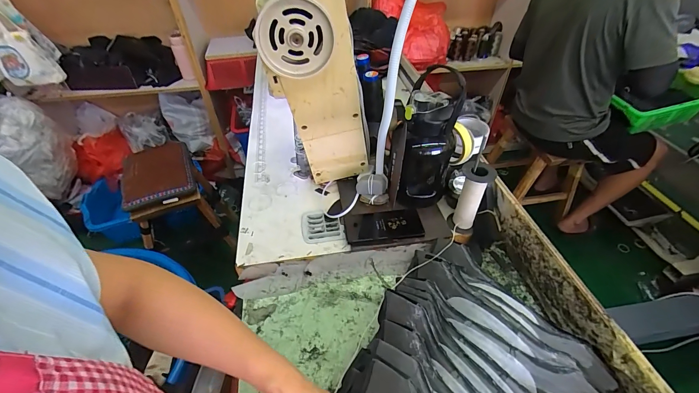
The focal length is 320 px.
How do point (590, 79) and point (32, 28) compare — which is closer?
point (590, 79)

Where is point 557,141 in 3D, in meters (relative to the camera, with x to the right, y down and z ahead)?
(0.838, -0.222, 1.272)

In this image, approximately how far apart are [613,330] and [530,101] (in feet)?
3.832

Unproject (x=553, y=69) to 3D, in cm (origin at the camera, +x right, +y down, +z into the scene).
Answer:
(80.1, -49.7, 123.9)

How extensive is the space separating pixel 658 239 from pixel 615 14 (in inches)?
48.68

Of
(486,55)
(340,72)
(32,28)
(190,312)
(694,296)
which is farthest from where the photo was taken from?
(486,55)

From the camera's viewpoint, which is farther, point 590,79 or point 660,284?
point 660,284

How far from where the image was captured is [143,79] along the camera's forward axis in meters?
1.573

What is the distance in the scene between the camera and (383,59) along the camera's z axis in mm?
1165

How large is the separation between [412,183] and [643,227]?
5.641 feet

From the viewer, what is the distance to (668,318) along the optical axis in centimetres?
106.8

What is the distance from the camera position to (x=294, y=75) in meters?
0.489

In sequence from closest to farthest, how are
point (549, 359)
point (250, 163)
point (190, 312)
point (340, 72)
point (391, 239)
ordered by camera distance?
1. point (190, 312)
2. point (549, 359)
3. point (340, 72)
4. point (391, 239)
5. point (250, 163)

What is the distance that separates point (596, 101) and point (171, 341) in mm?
1514

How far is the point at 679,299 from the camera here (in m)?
1.119

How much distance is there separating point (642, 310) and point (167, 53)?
2.359 metres

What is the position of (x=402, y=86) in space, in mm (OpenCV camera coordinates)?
(191, -398, 1139)

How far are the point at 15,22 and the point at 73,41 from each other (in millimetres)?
429

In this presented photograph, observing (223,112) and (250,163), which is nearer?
(250,163)

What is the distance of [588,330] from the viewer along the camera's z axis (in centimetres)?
47.3

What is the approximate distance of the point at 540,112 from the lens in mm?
1254

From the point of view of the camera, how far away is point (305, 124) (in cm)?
61.8

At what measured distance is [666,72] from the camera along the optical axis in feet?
3.328
